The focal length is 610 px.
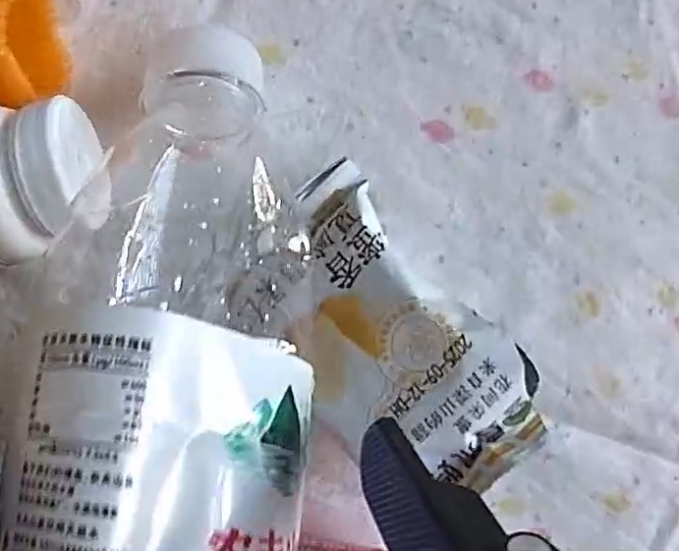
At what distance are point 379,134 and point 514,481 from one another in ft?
0.37

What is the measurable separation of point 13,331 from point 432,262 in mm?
134

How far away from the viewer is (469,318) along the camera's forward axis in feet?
0.49

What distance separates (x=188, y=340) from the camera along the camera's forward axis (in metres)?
0.09

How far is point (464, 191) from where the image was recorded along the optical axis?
172mm

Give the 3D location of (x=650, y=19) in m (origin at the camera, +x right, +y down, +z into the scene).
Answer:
(0.109, -0.081, 0.169)

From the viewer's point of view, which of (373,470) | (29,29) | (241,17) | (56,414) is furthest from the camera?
(241,17)

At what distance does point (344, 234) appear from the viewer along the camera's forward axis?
152 mm

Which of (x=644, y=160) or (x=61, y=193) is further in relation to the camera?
(x=644, y=160)

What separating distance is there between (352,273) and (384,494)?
0.06 m

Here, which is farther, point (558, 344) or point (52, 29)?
point (558, 344)

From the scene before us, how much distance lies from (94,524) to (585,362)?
146mm

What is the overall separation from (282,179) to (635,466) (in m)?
0.15

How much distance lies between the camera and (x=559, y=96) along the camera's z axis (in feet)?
0.56

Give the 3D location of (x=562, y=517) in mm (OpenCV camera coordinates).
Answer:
(76, 75, 176)

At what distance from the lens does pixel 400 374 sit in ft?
0.48

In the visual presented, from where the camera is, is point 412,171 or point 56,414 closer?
point 56,414

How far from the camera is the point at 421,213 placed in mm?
172

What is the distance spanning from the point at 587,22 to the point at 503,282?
0.09 m

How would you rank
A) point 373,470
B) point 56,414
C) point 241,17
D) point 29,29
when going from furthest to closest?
point 241,17, point 29,29, point 373,470, point 56,414

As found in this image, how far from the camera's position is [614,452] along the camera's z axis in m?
0.17

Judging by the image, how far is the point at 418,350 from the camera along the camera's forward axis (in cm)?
14.5

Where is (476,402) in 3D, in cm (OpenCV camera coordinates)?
(3.5, 3.0, 14.4)
